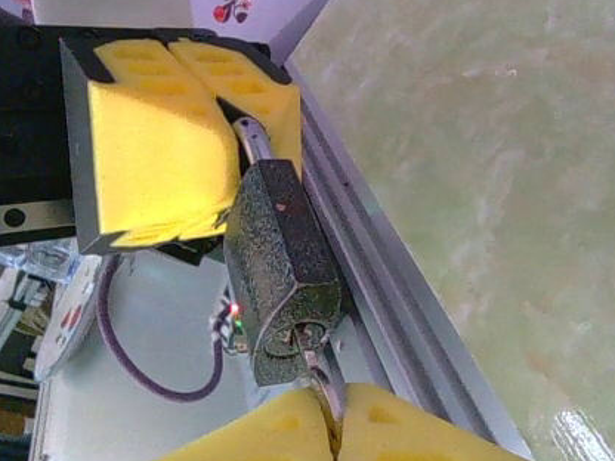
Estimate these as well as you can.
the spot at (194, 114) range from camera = 12 cm.
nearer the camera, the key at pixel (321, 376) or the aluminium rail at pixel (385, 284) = The key.
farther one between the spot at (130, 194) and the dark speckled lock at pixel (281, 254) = The spot at (130, 194).
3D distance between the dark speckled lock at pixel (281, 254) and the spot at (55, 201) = 12 cm.
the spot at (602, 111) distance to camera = 27 cm.
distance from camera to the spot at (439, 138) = 36 cm.
